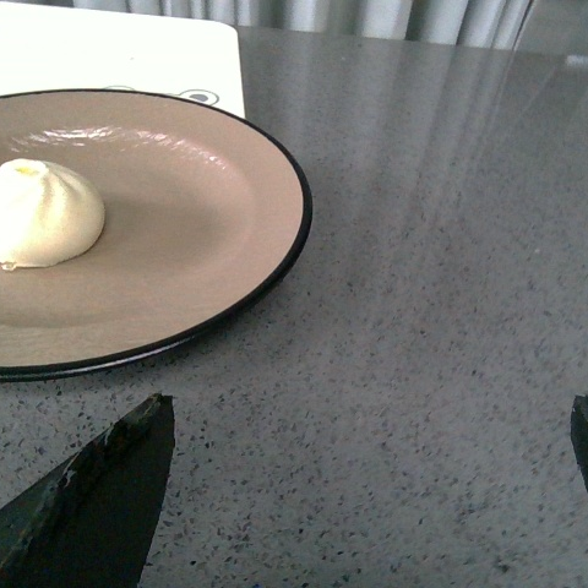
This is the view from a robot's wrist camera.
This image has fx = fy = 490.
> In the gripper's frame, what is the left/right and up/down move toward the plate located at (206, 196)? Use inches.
It's 3.0in to the left and 0.8in down.
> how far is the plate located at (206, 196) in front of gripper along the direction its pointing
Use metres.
Around 0.202m forward.
